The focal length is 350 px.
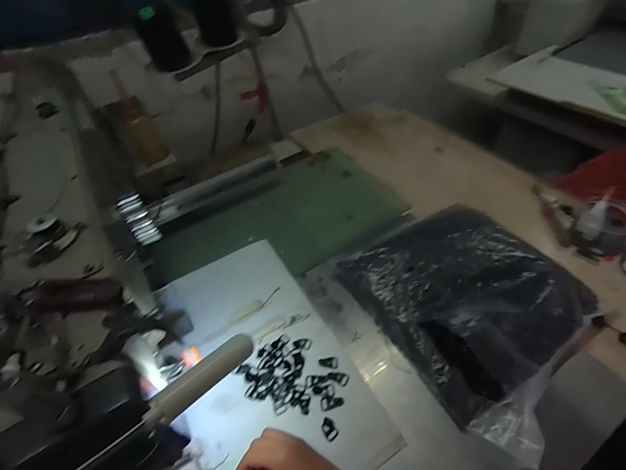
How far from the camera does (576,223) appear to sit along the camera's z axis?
561mm

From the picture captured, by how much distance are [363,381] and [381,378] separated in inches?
0.94

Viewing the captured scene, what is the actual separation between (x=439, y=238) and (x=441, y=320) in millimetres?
140

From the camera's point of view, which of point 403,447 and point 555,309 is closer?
point 403,447

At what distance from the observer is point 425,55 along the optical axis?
1.460 meters

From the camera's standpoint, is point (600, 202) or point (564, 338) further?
point (600, 202)

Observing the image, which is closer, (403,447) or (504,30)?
(403,447)

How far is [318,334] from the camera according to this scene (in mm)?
507

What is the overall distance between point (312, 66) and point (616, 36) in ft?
3.293

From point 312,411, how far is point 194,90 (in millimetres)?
968

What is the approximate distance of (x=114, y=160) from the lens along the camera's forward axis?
24.87 inches

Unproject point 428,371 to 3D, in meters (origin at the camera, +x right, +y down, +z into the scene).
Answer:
(0.143, 0.168, 0.426)

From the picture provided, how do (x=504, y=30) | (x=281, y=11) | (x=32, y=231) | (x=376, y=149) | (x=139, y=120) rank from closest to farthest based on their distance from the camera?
1. (x=32, y=231)
2. (x=139, y=120)
3. (x=376, y=149)
4. (x=281, y=11)
5. (x=504, y=30)

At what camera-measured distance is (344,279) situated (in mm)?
539

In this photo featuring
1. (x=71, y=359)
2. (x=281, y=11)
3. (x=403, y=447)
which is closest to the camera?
(x=71, y=359)

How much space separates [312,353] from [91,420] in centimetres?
28.8

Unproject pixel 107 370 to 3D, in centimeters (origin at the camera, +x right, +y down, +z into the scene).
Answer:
(-14.3, 9.5, 25.7)

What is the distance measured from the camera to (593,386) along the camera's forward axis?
0.391 m

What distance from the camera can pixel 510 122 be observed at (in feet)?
4.186

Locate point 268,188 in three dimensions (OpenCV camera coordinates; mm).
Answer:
(-88, -96, 731)

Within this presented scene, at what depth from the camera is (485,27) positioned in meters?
1.391

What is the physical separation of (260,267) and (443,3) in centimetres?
136.1

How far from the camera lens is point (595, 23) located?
1.149 meters
